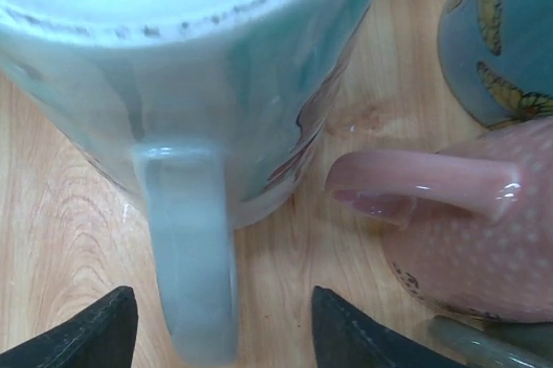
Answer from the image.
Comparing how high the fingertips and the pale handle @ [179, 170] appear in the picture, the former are lower.
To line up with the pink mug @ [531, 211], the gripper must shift right.
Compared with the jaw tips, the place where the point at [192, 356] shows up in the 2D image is lower.
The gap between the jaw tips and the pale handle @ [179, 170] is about 7 centimetres.
